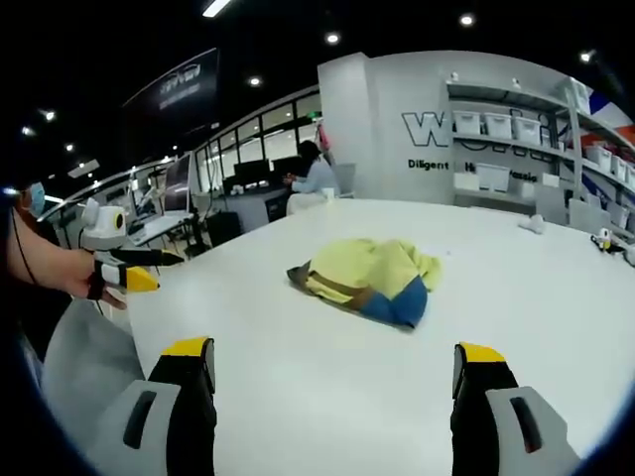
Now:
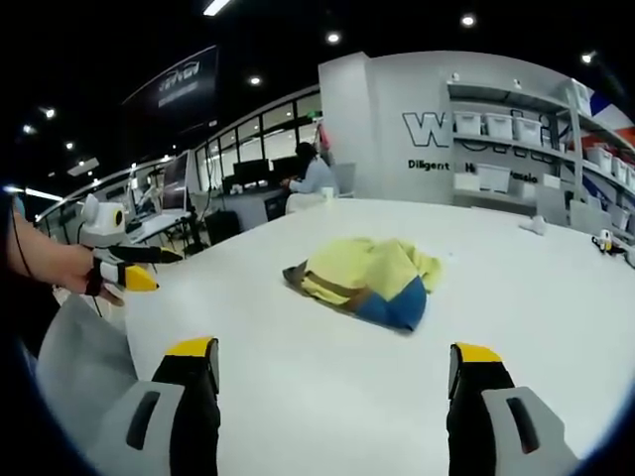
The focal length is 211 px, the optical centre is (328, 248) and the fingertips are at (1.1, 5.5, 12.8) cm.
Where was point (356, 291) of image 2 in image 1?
[359, 290]
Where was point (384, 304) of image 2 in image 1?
[387, 303]
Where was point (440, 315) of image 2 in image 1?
[441, 314]
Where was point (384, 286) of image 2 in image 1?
[386, 285]
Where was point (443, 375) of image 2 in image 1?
[446, 375]
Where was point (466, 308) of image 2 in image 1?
[466, 307]
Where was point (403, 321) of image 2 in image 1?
[405, 319]
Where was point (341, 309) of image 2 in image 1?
[345, 308]
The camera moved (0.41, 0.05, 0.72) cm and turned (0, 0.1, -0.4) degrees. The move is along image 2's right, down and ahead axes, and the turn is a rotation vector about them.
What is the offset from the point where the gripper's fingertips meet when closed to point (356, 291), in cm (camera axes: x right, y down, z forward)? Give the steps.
Same point in image 1: (359, 290)
Lens distortion: small
With the camera's turn undone = (359, 290) rotated by (0, -0.1, 0.4) degrees = (358, 290)
Disparity in x = 358 - 356 = 2 px, too small to triangulate
Estimated depth ≈ 33.0 cm
Right of the camera = (x - centre x) × depth / focal length = (356 - 328) × 33.0 / 211 = 4.4 cm
Down from the camera = (y - centre y) × depth / focal length = (291 - 248) × 33.0 / 211 = 6.7 cm
From the fingertips = (right, down, depth) - fingertips = (4.4, 6.7, 33.0) - (1.1, 5.5, 12.8) = (3.3, 1.2, 20.2) cm
Would the fingertips close on that exact spot? no
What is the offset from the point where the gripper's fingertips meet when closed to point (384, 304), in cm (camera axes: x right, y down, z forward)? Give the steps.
Same point in image 1: (387, 303)
Lens distortion: small
With the camera's turn undone = (387, 303) rotated by (0, -0.1, 0.4) degrees = (386, 303)
Disparity in x = 386 - 384 = 2 px, too small to triangulate
Estimated depth ≈ 29.2 cm
Right of the camera ≈ 8.1 cm
Down from the camera ≈ 8.2 cm
From the fingertips = (right, down, depth) - fingertips = (8.1, 8.2, 29.2) - (1.1, 5.5, 12.8) = (7.0, 2.7, 16.4) cm
Would the fingertips close on that exact spot? no
